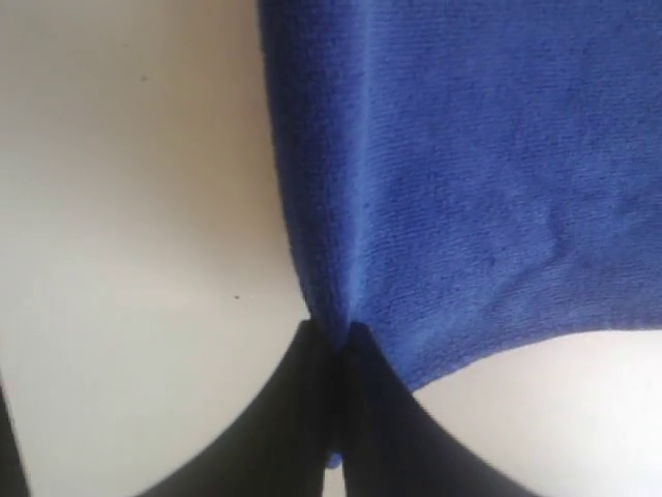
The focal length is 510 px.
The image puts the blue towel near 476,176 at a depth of 143 millimeters.
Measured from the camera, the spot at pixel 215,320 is 155 millimeters away.
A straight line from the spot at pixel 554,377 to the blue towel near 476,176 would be 75 millimeters long.
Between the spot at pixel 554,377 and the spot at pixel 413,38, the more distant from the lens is the spot at pixel 554,377.
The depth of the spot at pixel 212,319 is 155 millimeters.
